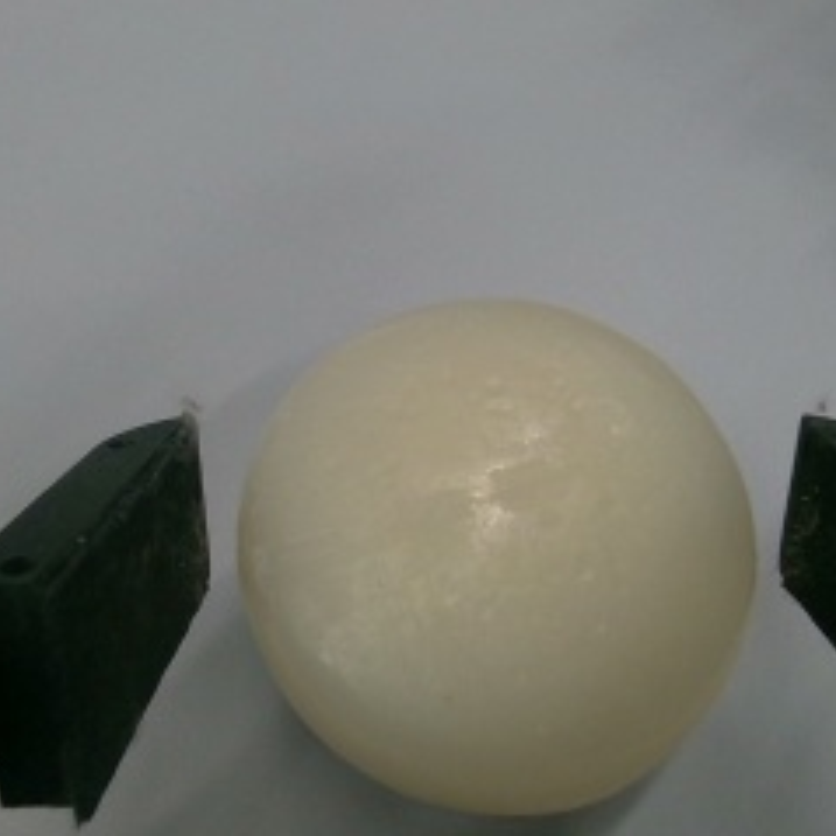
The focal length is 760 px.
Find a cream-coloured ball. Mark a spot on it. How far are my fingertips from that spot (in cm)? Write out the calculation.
Where the fingertips would meet: pixel (481, 467), depth ≈ 11.4 cm
Cream-coloured ball: pixel (501, 550), depth ≈ 8.8 cm
Ahead = object depth - fingertip depth = 8.8 - 11.4 = -2.6 cm
Right of the fingertips ≈ 0.0 cm
Down from the fingertips ≈ 0.8 cm
Total distance = √(ahead² + right² + down²) = √((-2.6)² + 0.0² + 0.8²) = 2.7 cm
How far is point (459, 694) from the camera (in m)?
0.08
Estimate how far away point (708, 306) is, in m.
0.15
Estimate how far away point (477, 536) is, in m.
0.09
